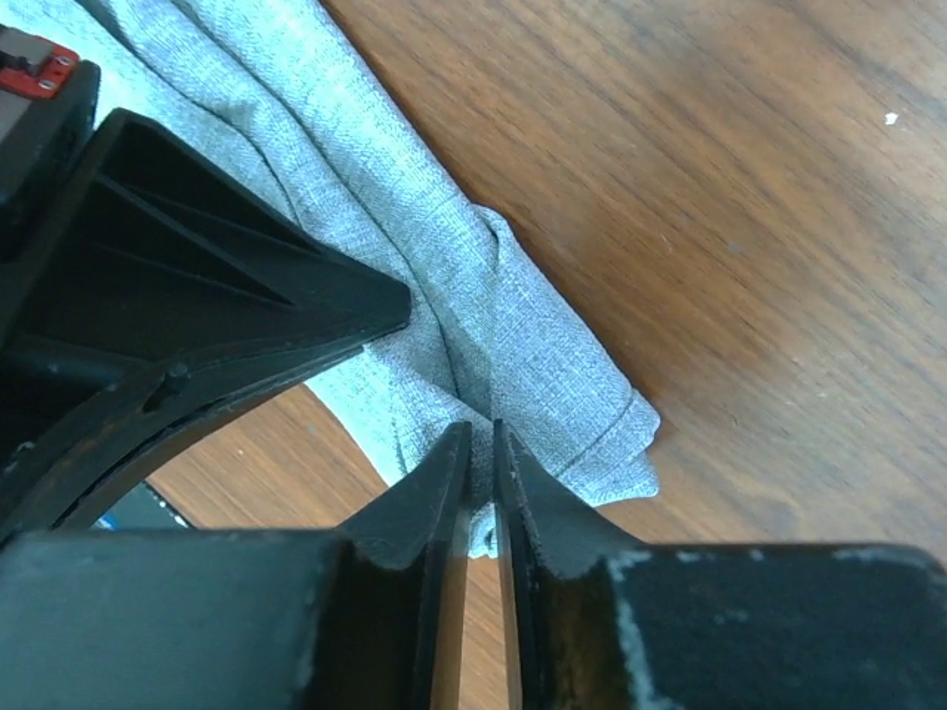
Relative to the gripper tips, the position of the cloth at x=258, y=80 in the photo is higher.
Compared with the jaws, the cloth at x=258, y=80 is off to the left.
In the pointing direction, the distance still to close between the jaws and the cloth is 0.086 m.
